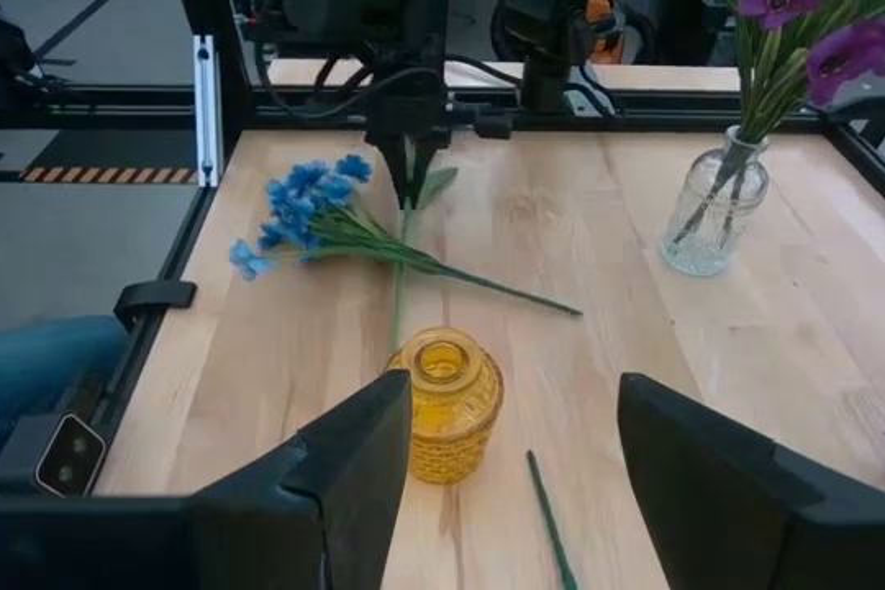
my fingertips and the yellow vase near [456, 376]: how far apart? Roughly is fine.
~18 cm
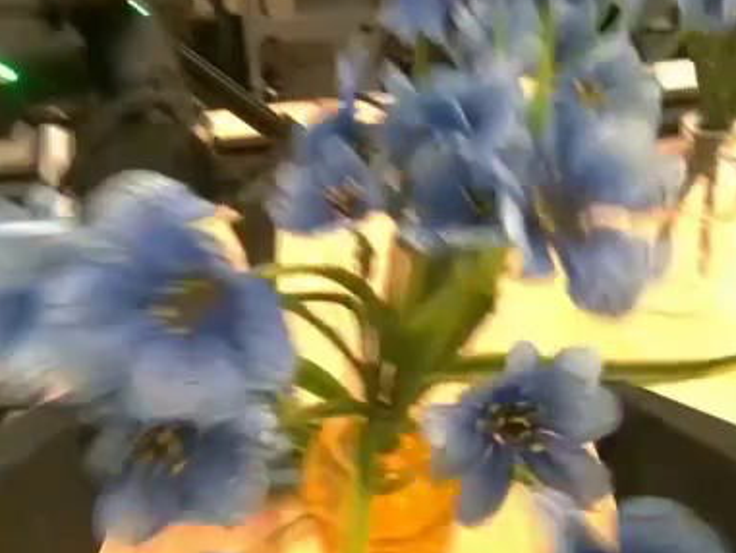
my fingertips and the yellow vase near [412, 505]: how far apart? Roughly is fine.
~16 cm
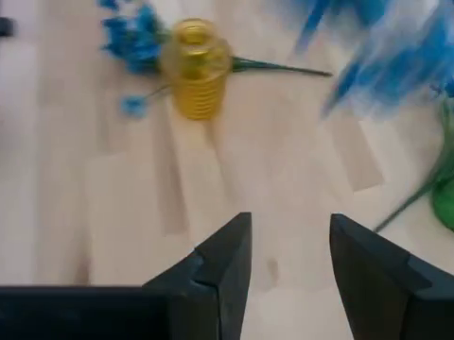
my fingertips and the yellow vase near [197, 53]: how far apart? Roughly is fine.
~23 cm
